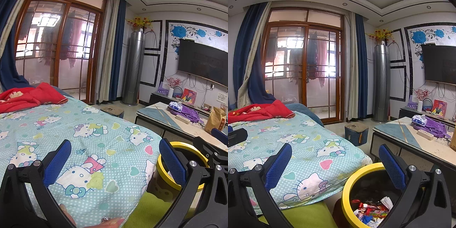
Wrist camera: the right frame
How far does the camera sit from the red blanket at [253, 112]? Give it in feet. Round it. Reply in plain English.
2 ft or so.

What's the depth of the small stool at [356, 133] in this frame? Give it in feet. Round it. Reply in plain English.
Approximately 4 ft.

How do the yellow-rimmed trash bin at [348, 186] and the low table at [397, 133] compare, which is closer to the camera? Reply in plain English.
The yellow-rimmed trash bin sits closer.

